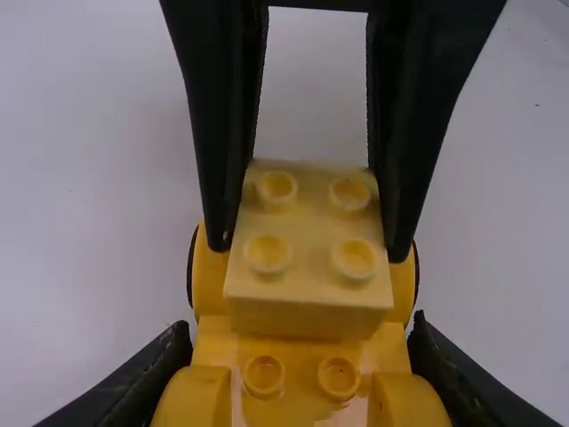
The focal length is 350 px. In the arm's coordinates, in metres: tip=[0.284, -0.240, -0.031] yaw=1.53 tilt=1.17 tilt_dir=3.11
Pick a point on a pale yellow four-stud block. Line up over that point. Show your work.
Pale yellow four-stud block: pixel (307, 234)
Where the gripper would land: (293, 342)
Error right in the picture ≈ 0.004 m
Error up in the picture ≈ 0.011 m
Picture right, in the arm's axes = (cos(yaw), sin(yaw)) = (cos(1.53), sin(1.53)) = (0.041, 0.999)
Picture up, in the arm's axes = (-sin(yaw), cos(yaw)) = (-0.999, 0.041)
Move = error right × picture right + error up × picture up = 0.004 × (0.041, 0.999) + 0.011 × (-0.999, 0.041) = (-0.011, 0.004) m
Target = tip + move = (0.284, -0.240) + (-0.011, 0.004) = (0.273, -0.236) m
Length of the move = √((-0.011)² + 0.004²) = 0.012 m
Lined up before moving (within 0.02 m)? 0.012 < 0.02, so yes
